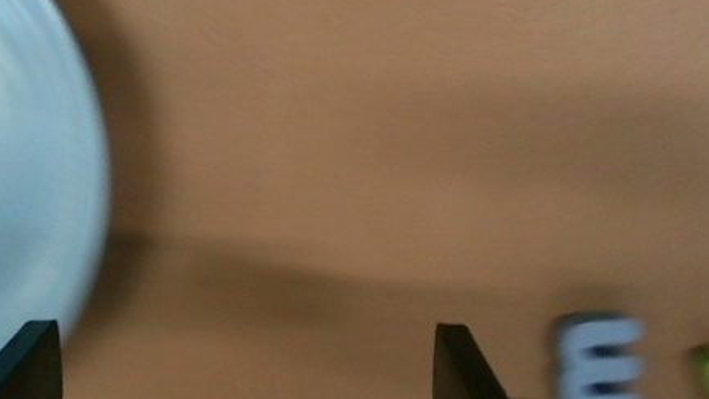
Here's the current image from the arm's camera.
Prompt: How far is the blue letter from the end effector fingertips? Roughly is fine.
Response: 0.13 meters

